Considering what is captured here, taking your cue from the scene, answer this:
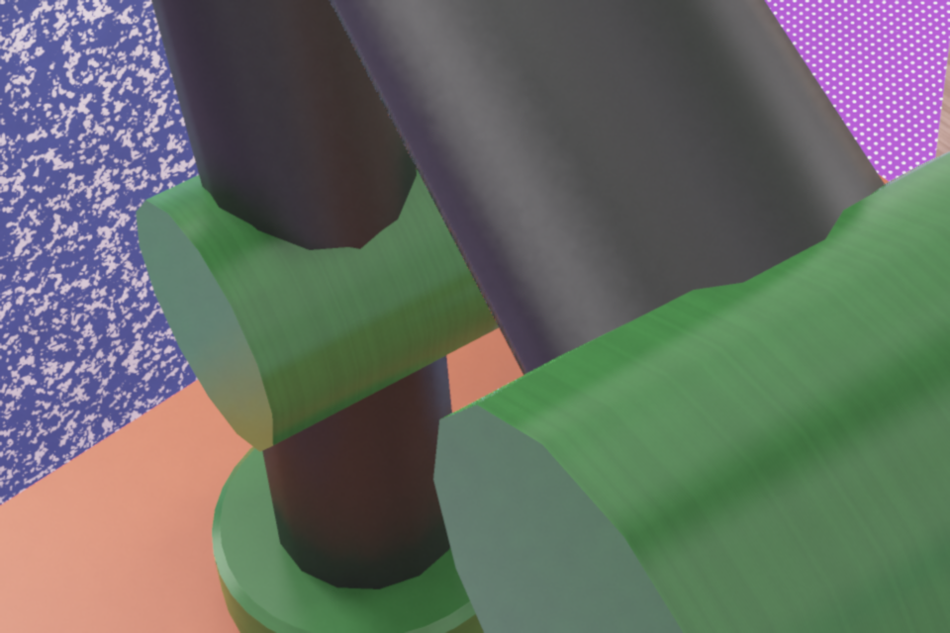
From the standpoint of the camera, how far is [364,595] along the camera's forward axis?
0.981m

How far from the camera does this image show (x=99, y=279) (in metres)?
1.575

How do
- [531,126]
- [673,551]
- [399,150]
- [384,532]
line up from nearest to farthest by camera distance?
1. [673,551]
2. [531,126]
3. [399,150]
4. [384,532]

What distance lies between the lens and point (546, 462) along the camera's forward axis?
388mm

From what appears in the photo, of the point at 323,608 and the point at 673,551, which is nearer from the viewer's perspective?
the point at 673,551

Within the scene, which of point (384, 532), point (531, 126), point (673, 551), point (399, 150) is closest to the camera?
point (673, 551)

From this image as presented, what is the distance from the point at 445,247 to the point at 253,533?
0.667 feet

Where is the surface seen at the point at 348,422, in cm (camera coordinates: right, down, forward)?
(-4.7, 4.0, 90.4)

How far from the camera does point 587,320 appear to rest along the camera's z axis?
1.417 ft

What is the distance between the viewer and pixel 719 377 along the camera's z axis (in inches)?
15.50

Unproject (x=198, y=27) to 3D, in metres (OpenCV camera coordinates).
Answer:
(-0.090, -0.094, 0.789)

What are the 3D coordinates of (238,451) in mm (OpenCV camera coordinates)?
(-105, 60, 1080)

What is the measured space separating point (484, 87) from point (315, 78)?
0.348 m

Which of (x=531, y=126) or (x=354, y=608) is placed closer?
(x=531, y=126)

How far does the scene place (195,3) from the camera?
2.566 feet

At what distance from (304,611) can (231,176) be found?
0.223m

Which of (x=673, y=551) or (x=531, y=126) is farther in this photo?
(x=531, y=126)

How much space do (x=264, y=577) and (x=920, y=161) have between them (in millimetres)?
1326

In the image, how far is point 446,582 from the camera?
0.984 m

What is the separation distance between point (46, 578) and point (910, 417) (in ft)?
2.313

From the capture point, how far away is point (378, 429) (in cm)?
91.1

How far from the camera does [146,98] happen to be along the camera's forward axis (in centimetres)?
150.8

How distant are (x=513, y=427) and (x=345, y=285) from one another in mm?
454
